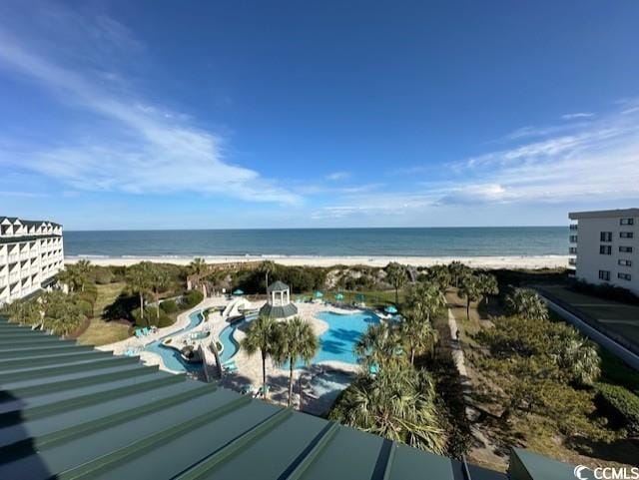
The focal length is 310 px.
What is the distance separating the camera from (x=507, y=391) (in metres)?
12.7

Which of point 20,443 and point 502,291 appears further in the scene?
point 502,291

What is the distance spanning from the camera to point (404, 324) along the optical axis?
17.1 m

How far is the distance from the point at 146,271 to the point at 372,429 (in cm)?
2715

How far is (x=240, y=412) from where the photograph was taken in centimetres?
376

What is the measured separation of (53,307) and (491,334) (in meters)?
28.6

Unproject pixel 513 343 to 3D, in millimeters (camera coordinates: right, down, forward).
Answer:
(9354, 5002, 14766)

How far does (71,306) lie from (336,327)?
21134 mm

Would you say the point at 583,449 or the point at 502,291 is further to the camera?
the point at 502,291

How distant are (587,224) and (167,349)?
49604mm

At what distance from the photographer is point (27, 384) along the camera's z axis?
4.48m

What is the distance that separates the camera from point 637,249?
3238cm

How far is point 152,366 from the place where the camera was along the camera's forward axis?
5.70 m

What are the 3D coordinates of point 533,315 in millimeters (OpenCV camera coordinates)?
(15752, 5581, 22547)

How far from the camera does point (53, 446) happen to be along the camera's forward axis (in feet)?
9.43

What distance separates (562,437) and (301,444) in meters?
16.4

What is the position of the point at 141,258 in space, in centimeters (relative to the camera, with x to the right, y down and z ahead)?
(-4644, 494, 7988)

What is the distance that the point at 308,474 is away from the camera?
262cm

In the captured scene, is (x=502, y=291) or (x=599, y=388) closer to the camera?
(x=599, y=388)

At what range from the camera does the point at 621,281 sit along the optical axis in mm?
33969

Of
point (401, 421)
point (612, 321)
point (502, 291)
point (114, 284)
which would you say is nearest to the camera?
point (401, 421)

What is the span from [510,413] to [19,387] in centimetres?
1718

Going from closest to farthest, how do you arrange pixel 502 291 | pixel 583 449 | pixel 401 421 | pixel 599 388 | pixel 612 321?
pixel 401 421 < pixel 583 449 < pixel 599 388 < pixel 612 321 < pixel 502 291
